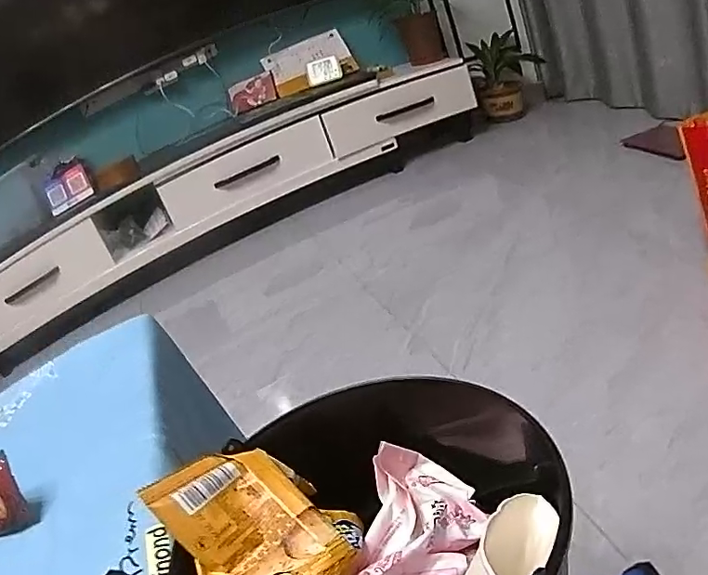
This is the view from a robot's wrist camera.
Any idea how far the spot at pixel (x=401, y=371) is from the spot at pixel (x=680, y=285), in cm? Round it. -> 60 cm
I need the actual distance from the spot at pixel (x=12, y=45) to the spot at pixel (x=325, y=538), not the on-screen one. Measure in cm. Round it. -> 213 cm
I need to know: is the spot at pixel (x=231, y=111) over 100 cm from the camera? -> Yes
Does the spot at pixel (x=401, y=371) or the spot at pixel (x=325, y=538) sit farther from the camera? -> The spot at pixel (x=401, y=371)
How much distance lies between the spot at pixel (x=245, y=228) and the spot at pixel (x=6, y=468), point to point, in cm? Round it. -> 171 cm
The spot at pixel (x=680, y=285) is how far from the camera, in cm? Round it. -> 104 cm
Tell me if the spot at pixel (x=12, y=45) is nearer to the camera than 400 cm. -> Yes
